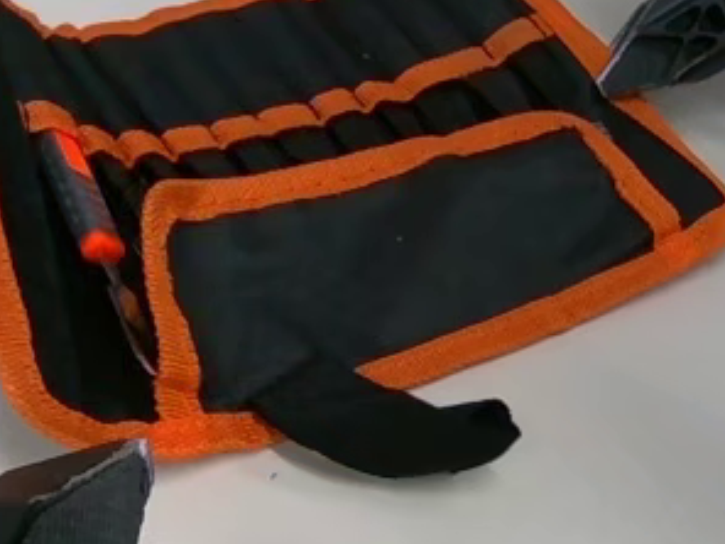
Operator: Which one is more distant from the lens: point (11, 126) or point (684, 28)? Answer in a sentence.
Robot: The more distant is point (684, 28).
Operator: Which one is more distant from the lens: point (214, 376) or point (662, 243)? Answer in a sentence.
Robot: The more distant is point (662, 243).
Operator: Which one is more distant from the lens: point (167, 123) or point (307, 383)? Answer in a sentence.
Robot: The more distant is point (167, 123).
